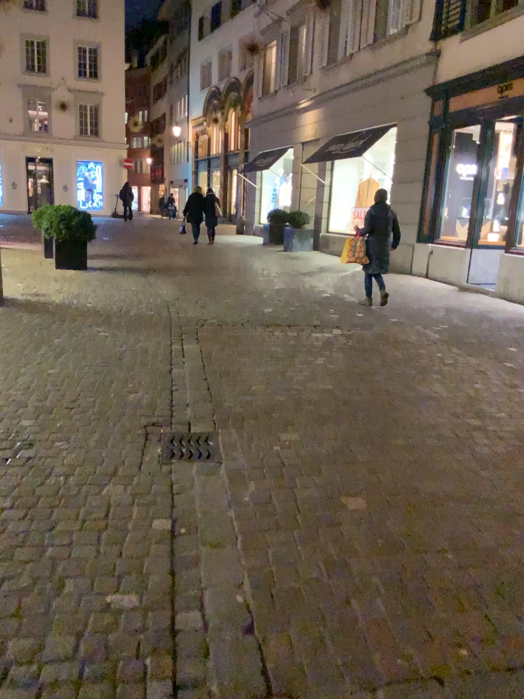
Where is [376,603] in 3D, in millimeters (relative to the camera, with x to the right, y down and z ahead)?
(398, 900, 1988)

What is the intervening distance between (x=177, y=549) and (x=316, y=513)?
0.64 m

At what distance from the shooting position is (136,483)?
108 inches

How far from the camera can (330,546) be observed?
7.55 ft

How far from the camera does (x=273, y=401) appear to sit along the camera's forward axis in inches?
155

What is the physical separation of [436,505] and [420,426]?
3.25ft

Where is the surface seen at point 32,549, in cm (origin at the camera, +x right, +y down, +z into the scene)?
(-86, 78, 218)

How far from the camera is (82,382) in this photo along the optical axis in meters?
4.03

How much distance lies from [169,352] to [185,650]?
3.32m

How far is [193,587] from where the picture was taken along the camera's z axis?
204cm

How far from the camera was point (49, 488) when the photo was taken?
8.62ft

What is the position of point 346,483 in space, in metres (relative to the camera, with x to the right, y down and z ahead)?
(0.42, 0.69, 2.82)

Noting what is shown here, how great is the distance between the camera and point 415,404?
3.99 meters

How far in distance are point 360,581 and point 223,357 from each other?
2.95 m

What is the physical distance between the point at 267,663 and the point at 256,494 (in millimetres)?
1009

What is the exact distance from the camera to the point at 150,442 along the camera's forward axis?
126 inches

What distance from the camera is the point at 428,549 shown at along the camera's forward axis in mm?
2318

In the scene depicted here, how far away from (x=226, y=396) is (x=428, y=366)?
1914 millimetres
